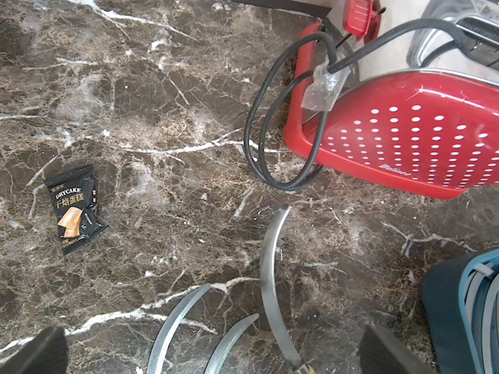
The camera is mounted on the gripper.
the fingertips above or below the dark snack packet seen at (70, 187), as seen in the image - Below
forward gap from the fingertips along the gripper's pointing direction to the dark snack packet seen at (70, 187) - 21.9 cm
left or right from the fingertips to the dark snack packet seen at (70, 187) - Left
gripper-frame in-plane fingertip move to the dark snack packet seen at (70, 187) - Left 15.4 cm, down 6.9 cm
